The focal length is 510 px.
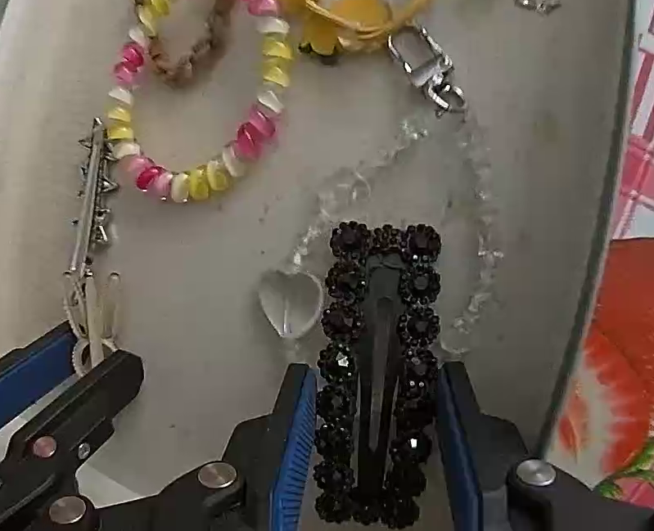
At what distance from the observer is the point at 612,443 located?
11.7cm

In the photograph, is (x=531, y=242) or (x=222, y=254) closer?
(x=531, y=242)

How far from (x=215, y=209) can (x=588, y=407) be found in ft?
0.393

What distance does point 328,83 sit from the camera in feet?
0.437

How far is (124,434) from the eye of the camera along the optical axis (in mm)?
169

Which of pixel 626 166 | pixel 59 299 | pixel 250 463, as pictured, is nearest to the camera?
pixel 250 463

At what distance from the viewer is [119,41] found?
0.160 meters

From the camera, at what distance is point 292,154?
0.138 metres

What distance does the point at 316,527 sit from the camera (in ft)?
0.473

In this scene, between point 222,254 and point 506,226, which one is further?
point 222,254

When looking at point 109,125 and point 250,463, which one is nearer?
point 250,463

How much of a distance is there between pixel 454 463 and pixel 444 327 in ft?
0.145

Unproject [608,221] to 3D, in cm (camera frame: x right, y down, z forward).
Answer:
(5.3, -0.8, 8.5)

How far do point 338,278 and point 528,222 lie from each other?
4.9cm

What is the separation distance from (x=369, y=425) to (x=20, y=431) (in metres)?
0.097

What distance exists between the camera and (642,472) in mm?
113

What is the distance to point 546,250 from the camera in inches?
4.58

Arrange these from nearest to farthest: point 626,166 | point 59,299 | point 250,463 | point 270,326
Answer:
point 250,463
point 626,166
point 270,326
point 59,299

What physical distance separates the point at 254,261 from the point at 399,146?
52 mm

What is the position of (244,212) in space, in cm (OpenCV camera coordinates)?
(-2.4, -1.5, 14.4)

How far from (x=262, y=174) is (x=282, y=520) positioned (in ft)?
0.311

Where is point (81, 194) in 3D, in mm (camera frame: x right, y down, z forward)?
(-89, -25, 165)

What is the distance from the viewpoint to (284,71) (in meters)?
0.132
